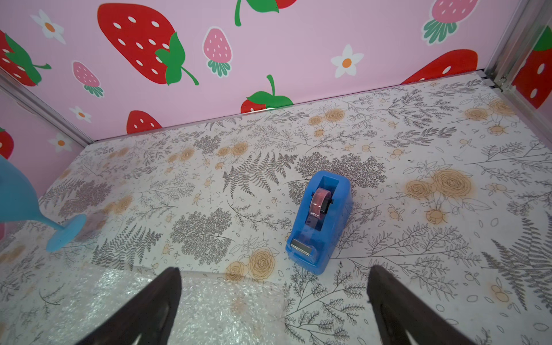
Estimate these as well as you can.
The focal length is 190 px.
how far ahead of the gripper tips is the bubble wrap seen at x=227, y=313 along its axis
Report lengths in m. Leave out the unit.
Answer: 0.083
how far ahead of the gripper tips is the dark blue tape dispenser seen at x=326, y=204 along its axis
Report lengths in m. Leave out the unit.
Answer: 0.136
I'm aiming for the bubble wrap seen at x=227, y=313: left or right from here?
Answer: left
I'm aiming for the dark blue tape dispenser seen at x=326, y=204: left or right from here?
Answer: right
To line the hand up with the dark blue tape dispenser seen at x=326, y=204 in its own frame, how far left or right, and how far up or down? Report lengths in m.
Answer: 0.066 right and 0.057 down
